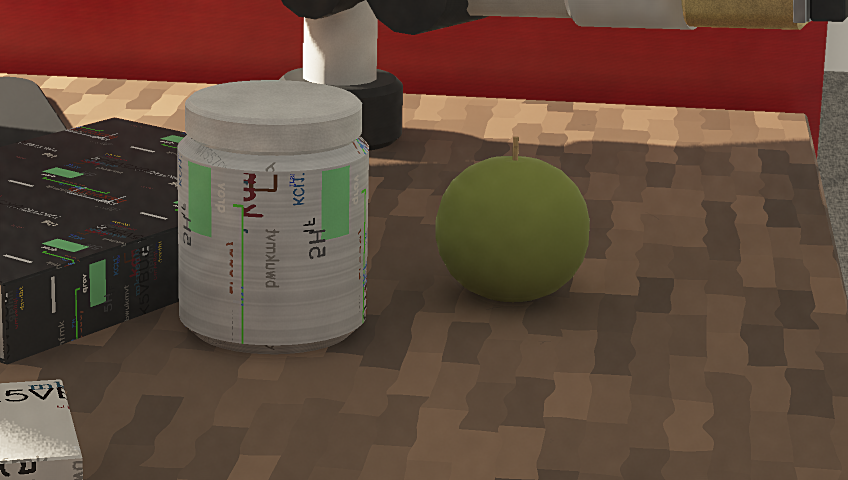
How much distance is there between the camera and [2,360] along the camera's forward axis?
0.861 m

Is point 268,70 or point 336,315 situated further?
point 268,70

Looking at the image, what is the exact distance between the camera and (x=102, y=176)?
1004 mm

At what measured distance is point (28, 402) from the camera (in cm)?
74.7

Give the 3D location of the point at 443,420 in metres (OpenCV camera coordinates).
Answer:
(0.007, 0.068, 0.814)

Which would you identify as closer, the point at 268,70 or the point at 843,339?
the point at 843,339

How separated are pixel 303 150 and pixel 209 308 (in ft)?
0.252

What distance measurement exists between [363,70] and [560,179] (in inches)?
11.15

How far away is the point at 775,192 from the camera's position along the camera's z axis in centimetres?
113.2

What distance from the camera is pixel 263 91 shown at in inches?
35.17

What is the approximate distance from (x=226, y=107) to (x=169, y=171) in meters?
0.157

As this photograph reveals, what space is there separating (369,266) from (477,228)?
90 millimetres

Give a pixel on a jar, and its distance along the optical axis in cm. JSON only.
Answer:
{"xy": [272, 216], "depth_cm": 85.6}

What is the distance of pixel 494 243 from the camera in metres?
0.917

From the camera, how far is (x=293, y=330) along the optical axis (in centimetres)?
87.1

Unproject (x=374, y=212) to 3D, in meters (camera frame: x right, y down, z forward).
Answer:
(-0.025, -0.014, 1.078)

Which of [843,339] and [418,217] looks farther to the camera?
[418,217]

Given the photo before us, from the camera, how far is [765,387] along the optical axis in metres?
0.856
